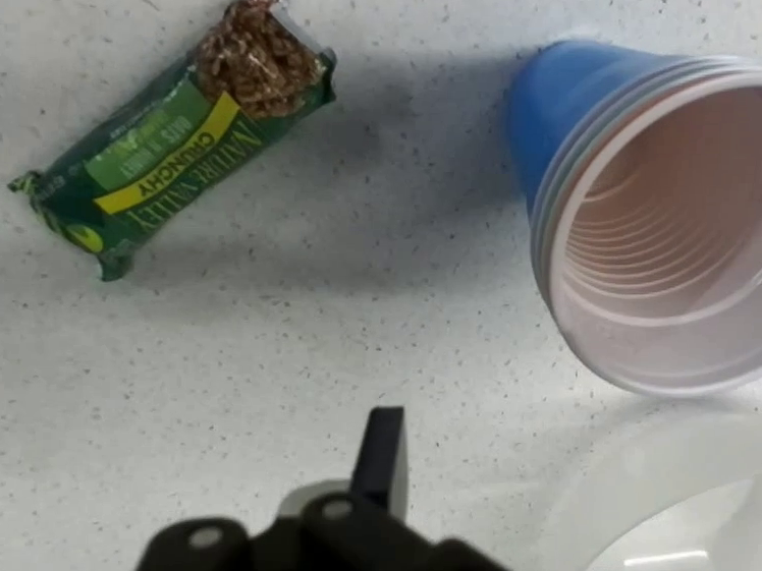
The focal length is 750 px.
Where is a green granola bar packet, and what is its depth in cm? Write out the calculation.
Pixel: (164, 154)
Opposite edges: (60, 234), (302, 32)
Span in the image = √((302 - 60)² + (234 - 32)²) = 315 px
Real span ≈ 12.0 cm
Depth = focal length · real span / span in the image = 750 · 12.0 / 315 = 28.6 cm
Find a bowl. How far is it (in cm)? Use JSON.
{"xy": [623, 520], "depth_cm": 35.0}
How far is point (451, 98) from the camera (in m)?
0.298
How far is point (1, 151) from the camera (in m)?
0.284
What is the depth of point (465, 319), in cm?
35.6
